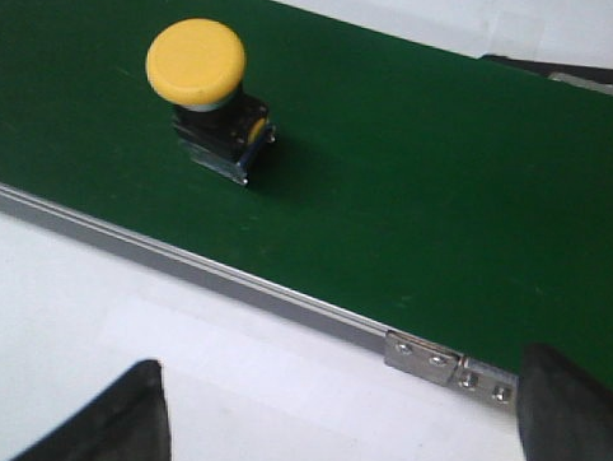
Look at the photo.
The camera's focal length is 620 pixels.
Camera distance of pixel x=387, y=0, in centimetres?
Close to 42.3 centimetres.
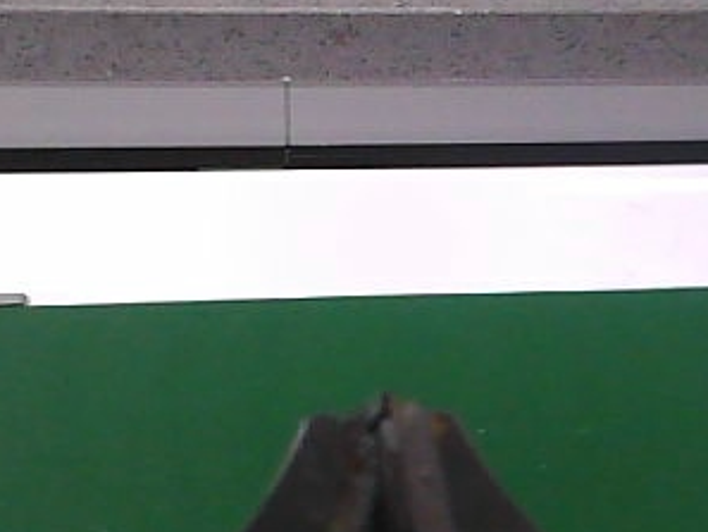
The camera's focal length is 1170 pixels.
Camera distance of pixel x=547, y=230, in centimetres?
Close to 56.8 centimetres.
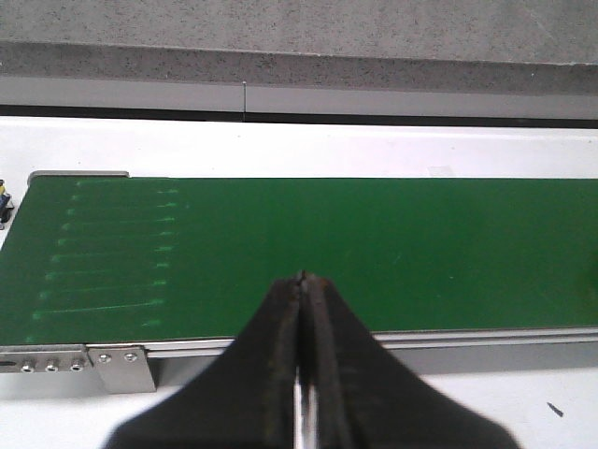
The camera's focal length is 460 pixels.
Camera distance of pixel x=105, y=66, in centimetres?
Close to 48.7 centimetres.
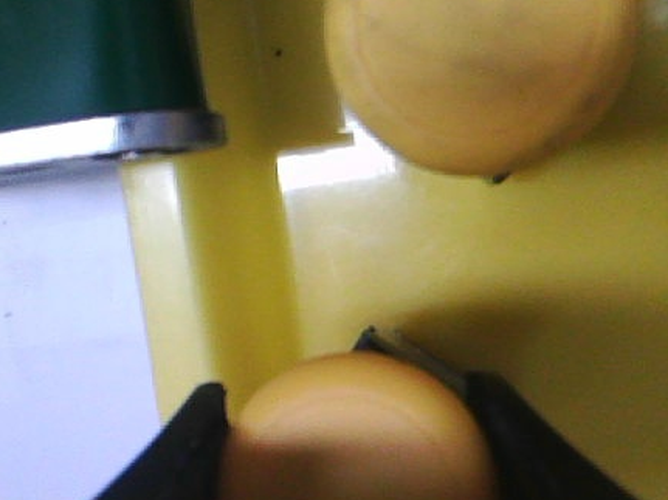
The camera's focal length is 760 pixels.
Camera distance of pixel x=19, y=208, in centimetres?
Close to 19.4 centimetres.
